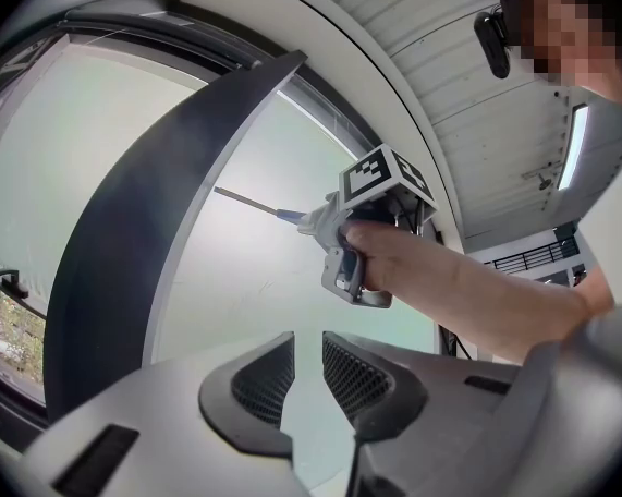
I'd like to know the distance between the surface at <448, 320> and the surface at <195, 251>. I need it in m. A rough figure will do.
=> Around 0.32 metres
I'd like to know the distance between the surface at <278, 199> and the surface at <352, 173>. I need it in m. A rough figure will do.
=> Around 0.23 metres
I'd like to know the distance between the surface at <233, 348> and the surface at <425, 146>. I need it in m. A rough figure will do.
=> Around 1.73 metres
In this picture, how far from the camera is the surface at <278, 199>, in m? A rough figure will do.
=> Around 0.37 metres
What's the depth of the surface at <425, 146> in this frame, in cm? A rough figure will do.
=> Around 111 centimetres
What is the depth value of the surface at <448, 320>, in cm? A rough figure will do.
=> Around 11 centimetres
